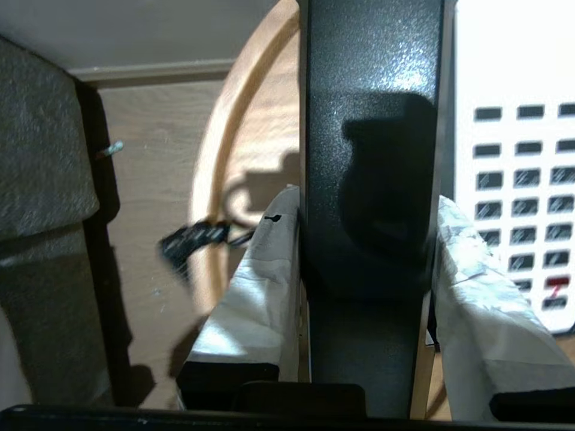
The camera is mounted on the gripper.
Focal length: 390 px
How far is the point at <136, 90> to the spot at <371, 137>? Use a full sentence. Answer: Measured in 3D, the distance from the point at <136, 90> to the spot at <371, 137> is 0.830 m.
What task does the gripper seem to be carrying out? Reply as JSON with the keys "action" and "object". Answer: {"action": "gripping", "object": "long black object"}
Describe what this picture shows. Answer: A gripper with two white-covered fingers is around a long black object above a round wooden surface, with a white item bearing rows of dark rectangles on the right and something grey on the left.
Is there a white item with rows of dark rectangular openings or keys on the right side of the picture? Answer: Yes, there is.
